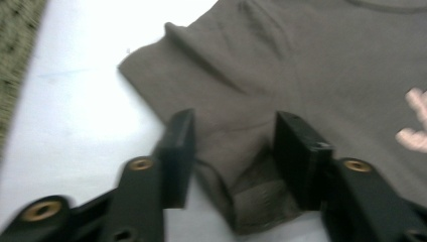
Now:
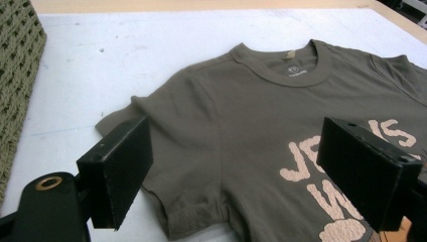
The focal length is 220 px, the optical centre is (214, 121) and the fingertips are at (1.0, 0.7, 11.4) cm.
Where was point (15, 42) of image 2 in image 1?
out of view
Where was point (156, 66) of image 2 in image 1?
out of view
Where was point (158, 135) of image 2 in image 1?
[206, 76]
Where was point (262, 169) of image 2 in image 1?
[369, 129]
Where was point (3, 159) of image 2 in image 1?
[1, 106]
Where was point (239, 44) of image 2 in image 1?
out of view
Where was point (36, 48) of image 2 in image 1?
out of view
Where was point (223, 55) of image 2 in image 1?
out of view
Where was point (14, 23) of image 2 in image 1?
out of view
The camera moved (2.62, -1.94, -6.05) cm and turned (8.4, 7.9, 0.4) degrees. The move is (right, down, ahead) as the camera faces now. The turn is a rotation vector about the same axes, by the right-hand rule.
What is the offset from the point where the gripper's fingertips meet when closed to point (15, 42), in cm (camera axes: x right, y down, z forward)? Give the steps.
Match in image 1: out of view, so can't triangulate
Estimated depth ≈ 19.2 cm
Right of the camera ≈ -17.5 cm
Down from the camera ≈ -7.0 cm
From the fingertips = (right, down, depth) - fingertips = (-17.5, -7.0, 19.2) - (1.0, 0.7, 11.4) = (-18.5, -7.7, 7.8) cm
If I closed now, would that point be between the fingertips? no
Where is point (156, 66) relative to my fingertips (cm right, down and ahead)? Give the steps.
Match in image 1: out of view, so can't triangulate
Estimated depth ≈ 25.3 cm
Right of the camera = (x - centre x) · depth / focal length = (156 - 214) · 25.3 / 220 = -6.7 cm
Down from the camera = (y - centre y) · depth / focal length = (66 - 121) · 25.3 / 220 = -6.3 cm
From the fingertips = (right, down, depth) - fingertips = (-6.7, -6.3, 25.3) - (1.0, 0.7, 11.4) = (-7.7, -7.0, 13.9) cm
If I closed now, would that point be between the fingertips? no
